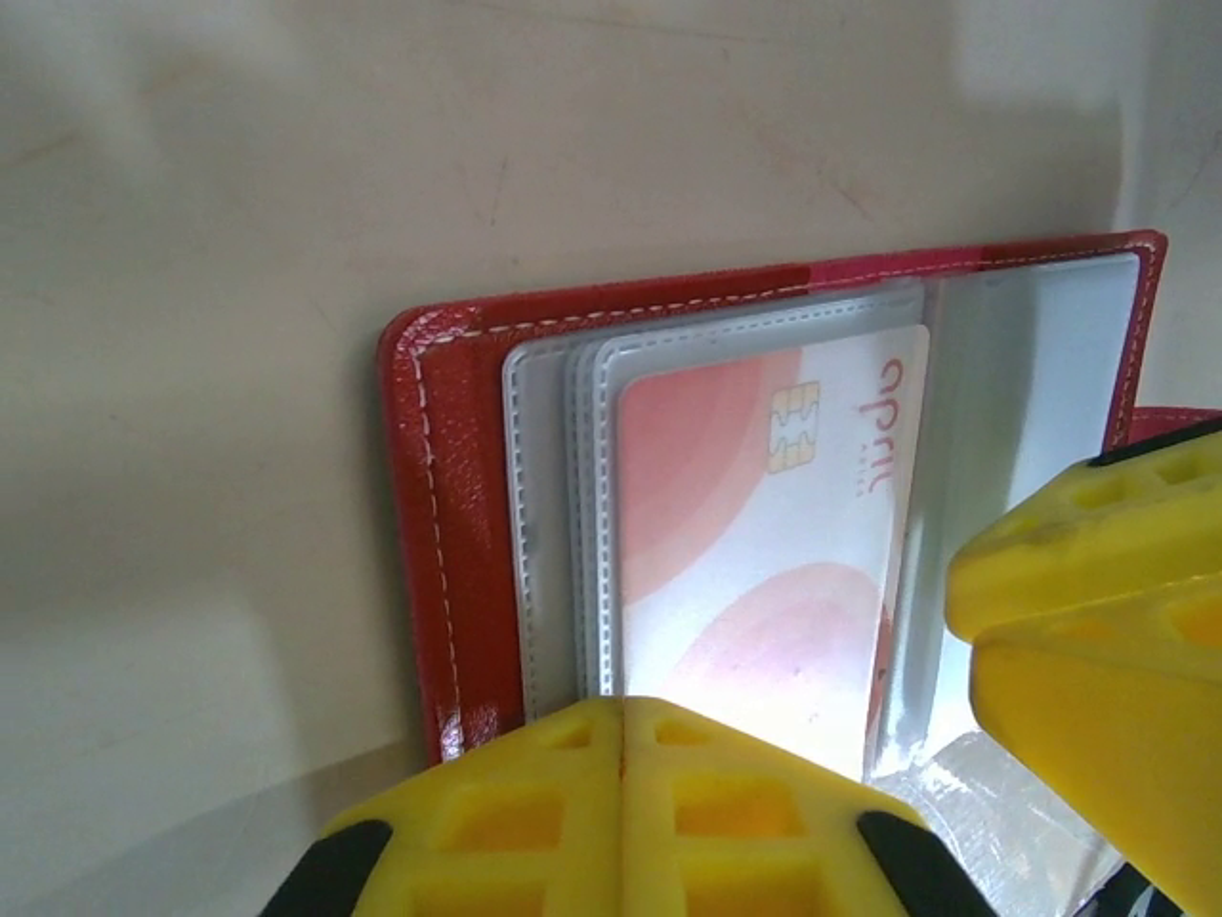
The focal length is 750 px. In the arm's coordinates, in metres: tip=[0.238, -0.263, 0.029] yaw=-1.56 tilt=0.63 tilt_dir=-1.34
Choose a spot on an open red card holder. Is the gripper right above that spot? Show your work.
Open red card holder: at (436, 533)
Spot straight below the gripper: (575, 692)
Gap right in the image ≈ -0.020 m
Gap up in the image ≈ 0.031 m
Image right, in the arm's axes = (cos(yaw), sin(yaw)) = (cos(-1.56), sin(-1.56)) = (0.011, -1.000)
Image up, in the arm's axes = (-sin(yaw), cos(yaw)) = (1.000, 0.011)
Move = gap right × image right + gap up × image up = -0.020 × (0.011, -1.000) + 0.031 × (1.000, 0.011) = (0.031, 0.020) m
New position = tip + move = (0.238, -0.263) + (0.031, 0.020) = (0.269, -0.243) m
Distance to move = √(0.031² + 0.020²) = 0.037 m
Lined up (within 0.02 m)? 0.037 ≥ 0.02, so no
